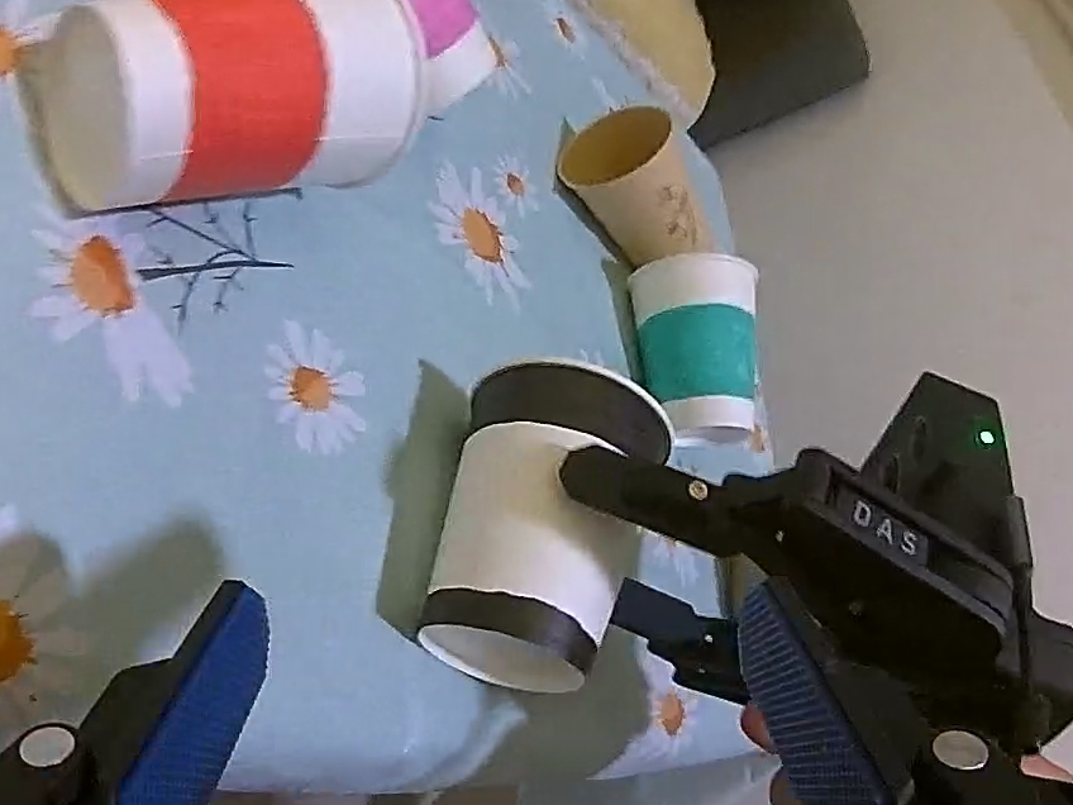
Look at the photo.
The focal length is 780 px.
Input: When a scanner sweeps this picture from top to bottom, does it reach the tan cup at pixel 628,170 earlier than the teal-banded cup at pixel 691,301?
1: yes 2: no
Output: 1
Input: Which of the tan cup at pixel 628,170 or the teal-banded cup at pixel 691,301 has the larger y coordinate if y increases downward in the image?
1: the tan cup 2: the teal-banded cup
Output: 2
